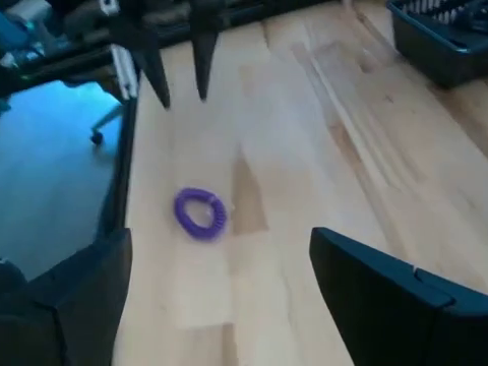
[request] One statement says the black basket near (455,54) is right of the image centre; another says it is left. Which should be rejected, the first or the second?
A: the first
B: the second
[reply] B
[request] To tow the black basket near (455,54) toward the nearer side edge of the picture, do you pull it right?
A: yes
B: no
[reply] A
